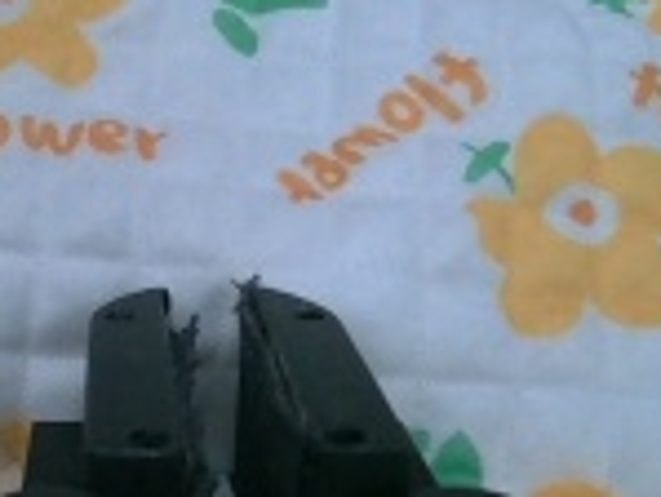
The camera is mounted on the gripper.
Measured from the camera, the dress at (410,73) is 13.0 cm away.
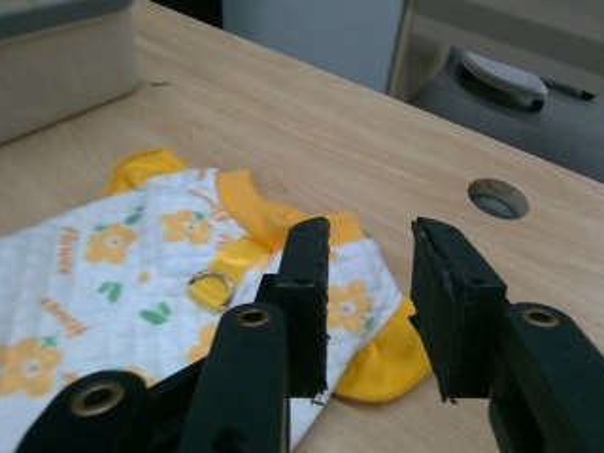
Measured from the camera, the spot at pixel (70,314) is 20.8 cm away.
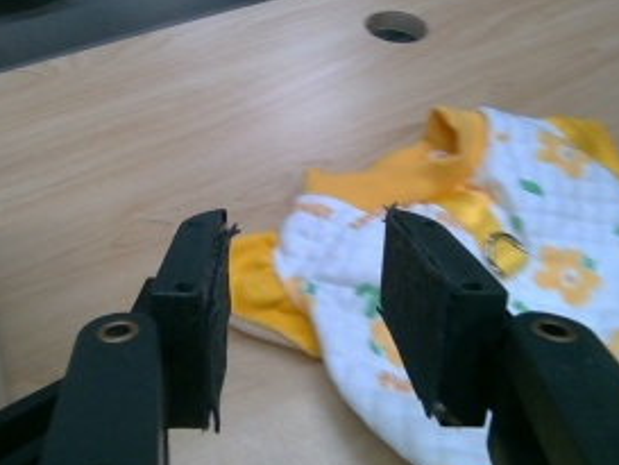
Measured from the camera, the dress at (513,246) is 24.2 cm away.
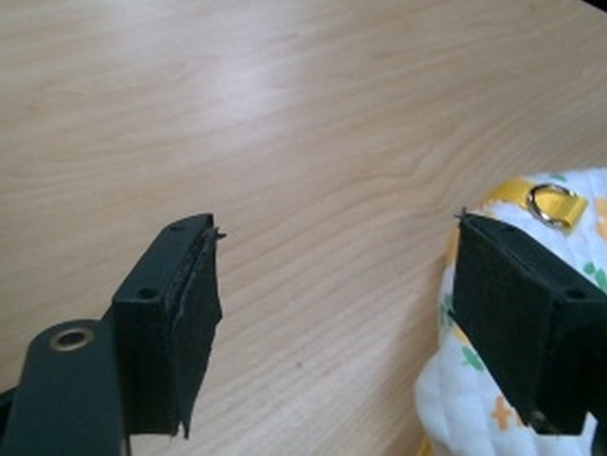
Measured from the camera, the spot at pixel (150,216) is 24.0 cm away.
